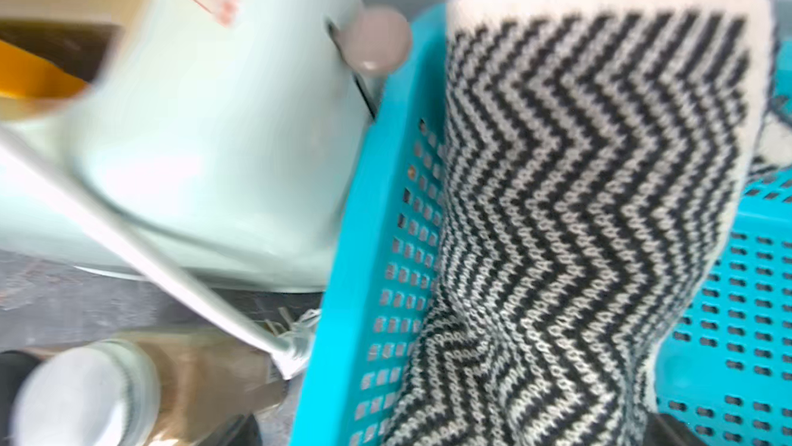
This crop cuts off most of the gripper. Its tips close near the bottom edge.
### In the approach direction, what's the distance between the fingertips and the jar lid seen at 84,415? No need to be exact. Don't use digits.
three centimetres

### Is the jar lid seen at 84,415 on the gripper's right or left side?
left

